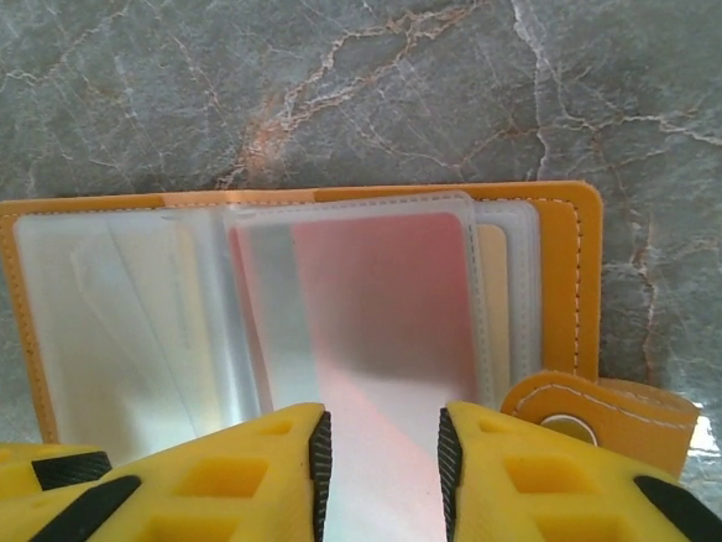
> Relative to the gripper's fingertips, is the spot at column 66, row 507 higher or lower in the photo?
In the photo, the spot at column 66, row 507 appears lower than the gripper's fingertips.
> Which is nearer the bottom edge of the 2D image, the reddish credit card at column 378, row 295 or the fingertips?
The fingertips are nearer the bottom of the 2D image than the reddish credit card at column 378, row 295.
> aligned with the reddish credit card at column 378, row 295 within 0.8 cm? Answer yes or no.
No
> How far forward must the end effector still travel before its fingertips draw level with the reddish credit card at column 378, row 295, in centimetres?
1.7 cm in the pointing direction.
